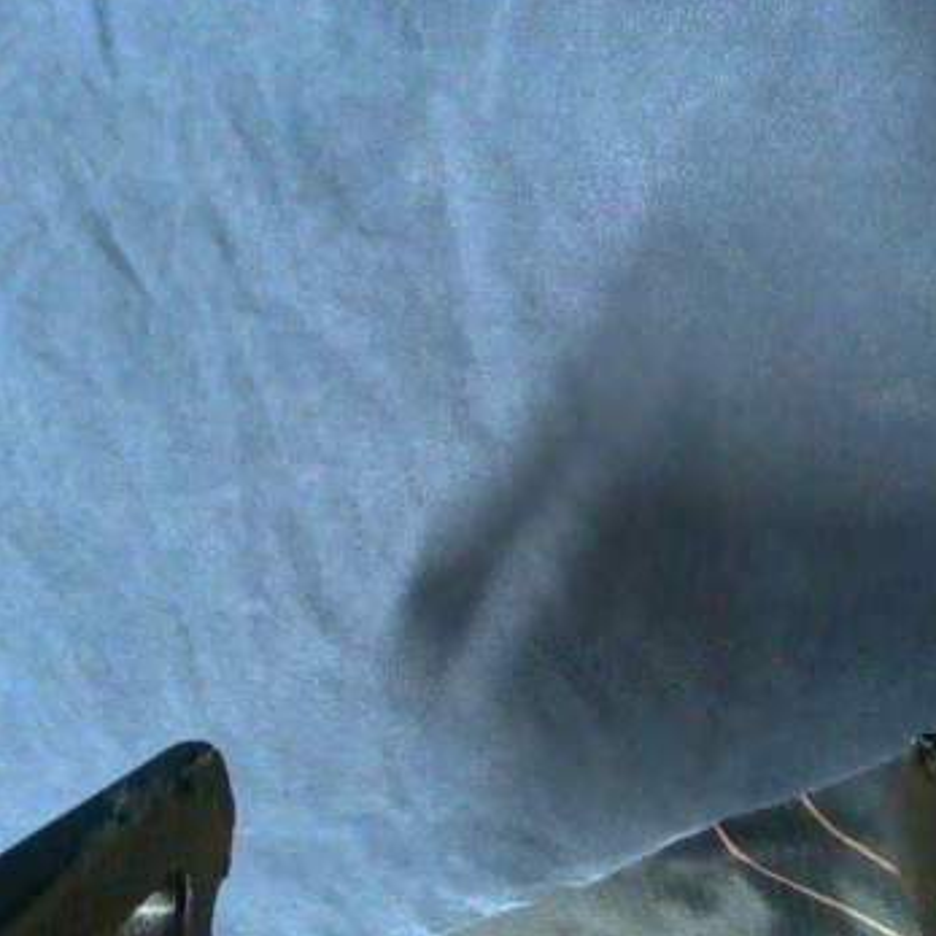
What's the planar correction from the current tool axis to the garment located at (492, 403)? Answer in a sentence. Aligning the claw with the garment located at (492, 403) in the end effector's frame takes 0.4 inches left and 1.1 inches up.
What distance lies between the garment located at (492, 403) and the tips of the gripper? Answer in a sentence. The garment located at (492, 403) is located 2.1 inches from the end effector's fingertips.
